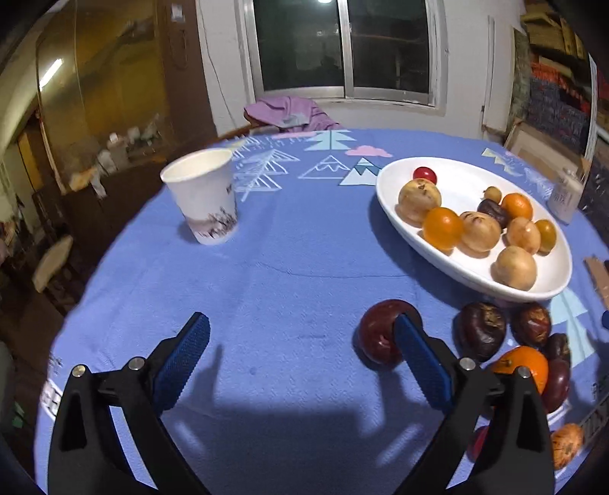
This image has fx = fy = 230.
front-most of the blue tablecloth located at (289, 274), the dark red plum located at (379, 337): dark red plum
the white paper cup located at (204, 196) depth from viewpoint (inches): 7.6
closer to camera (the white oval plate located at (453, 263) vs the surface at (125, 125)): white oval plate located at (453, 263)
